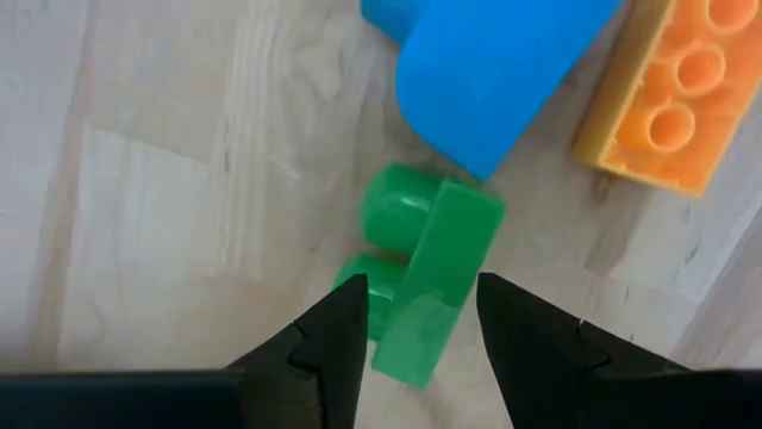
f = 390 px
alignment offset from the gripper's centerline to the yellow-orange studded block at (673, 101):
Right: 0.069 m, up: 0.050 m
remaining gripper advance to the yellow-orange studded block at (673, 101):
0.013 m
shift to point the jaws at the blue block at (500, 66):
Right: 0.018 m, up: 0.058 m
